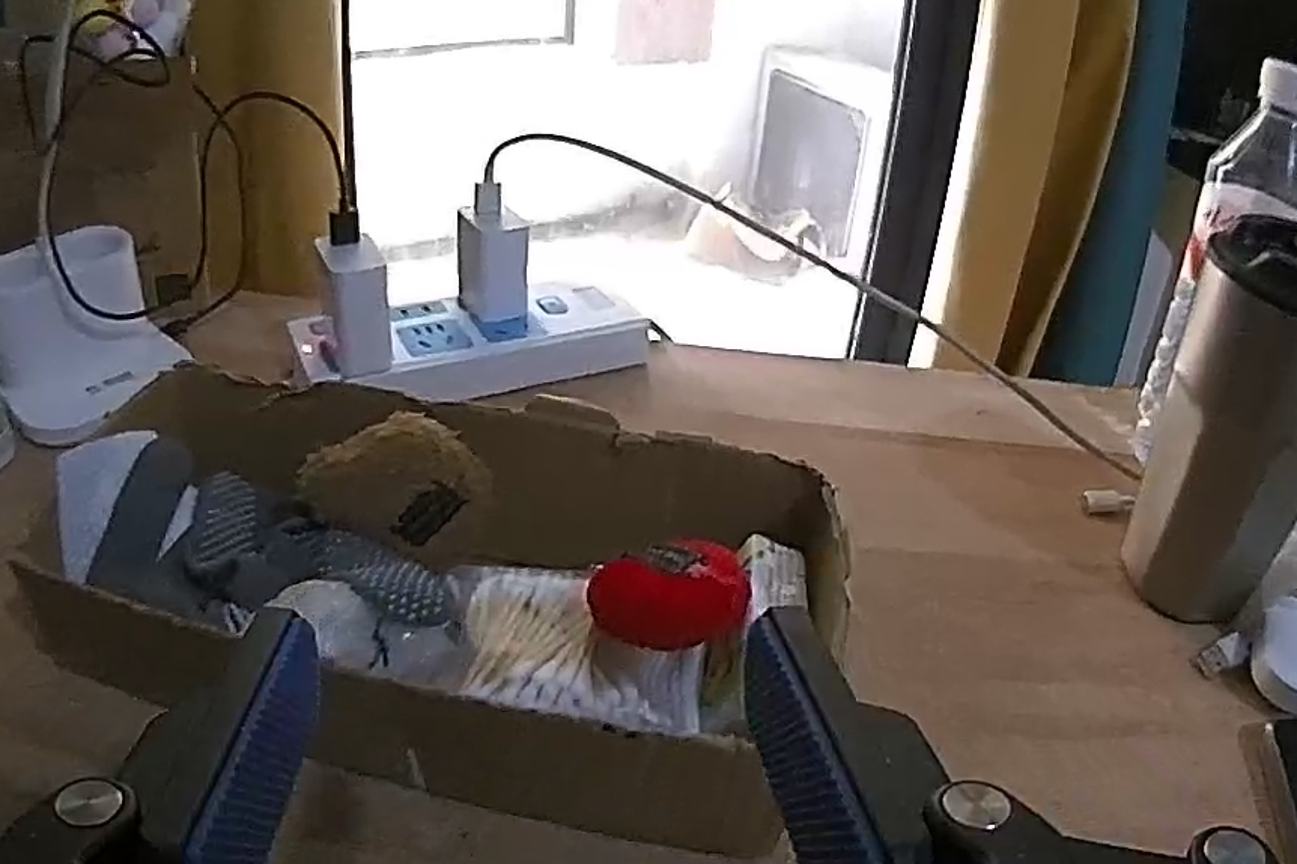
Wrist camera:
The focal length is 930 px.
1. Trading the positions of the brown plush toy and the red plush, which of them, the red plush or the brown plush toy, moves to the left?
the red plush
2. To shift the view from the red plush toward the brown plush toy, should the camera pan right or left?
left
3. Trimming the picture from its right side, which would disappear sooner: the steel tumbler or the white desk lamp?
the steel tumbler
4. If you sort the steel tumbler and the white desk lamp by negative x ascending, which is at index 0, the steel tumbler or the white desk lamp?
the steel tumbler
